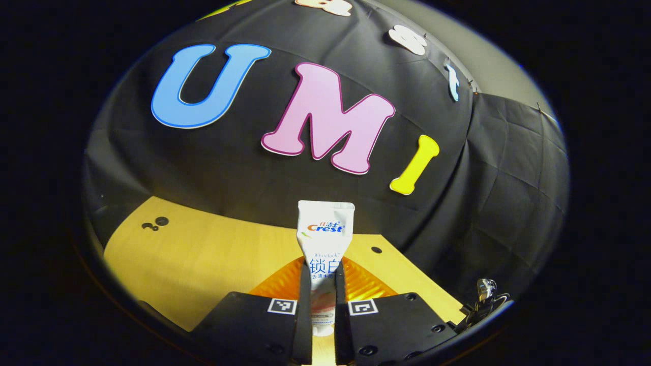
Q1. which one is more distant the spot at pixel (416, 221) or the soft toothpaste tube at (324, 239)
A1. The spot at pixel (416, 221).

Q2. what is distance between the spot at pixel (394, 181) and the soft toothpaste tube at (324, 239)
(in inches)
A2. Roughly 21.9 inches.

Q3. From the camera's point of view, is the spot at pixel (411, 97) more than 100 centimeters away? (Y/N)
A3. N.

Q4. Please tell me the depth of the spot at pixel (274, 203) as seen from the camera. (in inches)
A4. Roughly 20.3 inches.

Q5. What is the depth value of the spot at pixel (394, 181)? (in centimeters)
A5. Roughly 60.6 centimeters.

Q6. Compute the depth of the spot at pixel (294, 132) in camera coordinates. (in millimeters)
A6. Roughly 410 millimeters.

